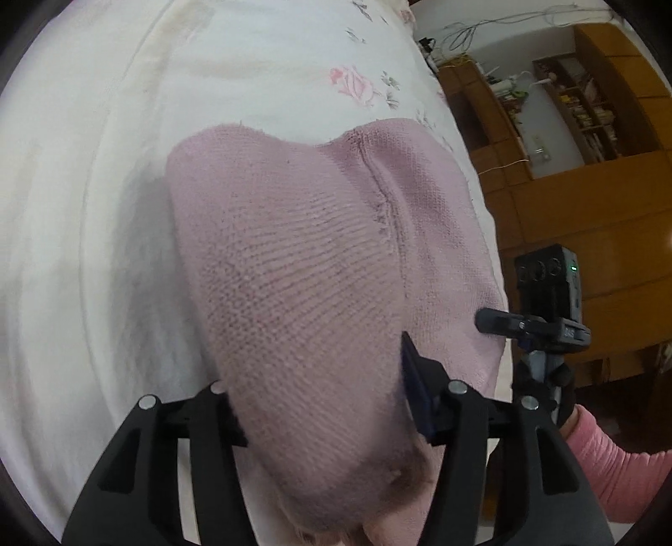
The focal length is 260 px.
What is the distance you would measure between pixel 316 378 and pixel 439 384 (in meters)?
0.042

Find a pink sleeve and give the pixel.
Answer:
(608,462)

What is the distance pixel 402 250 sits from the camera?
115 millimetres

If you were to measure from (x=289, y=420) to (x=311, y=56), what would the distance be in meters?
0.299

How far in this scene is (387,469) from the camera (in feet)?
0.248

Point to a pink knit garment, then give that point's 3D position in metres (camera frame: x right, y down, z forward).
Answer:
[303, 273], at (-0.010, -0.001, 0.076)

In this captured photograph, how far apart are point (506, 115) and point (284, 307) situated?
6.331 feet

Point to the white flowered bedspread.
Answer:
(105,167)

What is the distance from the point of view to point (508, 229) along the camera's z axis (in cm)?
127.4

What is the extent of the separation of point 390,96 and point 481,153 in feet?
4.892

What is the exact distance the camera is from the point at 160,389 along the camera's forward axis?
7.6cm

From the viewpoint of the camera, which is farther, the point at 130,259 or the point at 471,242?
the point at 471,242

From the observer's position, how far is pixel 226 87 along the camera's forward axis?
0.127m

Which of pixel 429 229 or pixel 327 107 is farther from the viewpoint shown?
pixel 327 107

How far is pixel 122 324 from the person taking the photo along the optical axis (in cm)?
7.3

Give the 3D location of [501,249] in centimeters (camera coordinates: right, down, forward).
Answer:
(98.1, -15.6, 130.8)

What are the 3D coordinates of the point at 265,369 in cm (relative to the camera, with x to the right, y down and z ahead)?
(-1.9, 2.5, 6.4)

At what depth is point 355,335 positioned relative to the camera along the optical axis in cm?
8.2

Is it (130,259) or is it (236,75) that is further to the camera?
(236,75)

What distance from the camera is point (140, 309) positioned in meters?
0.080
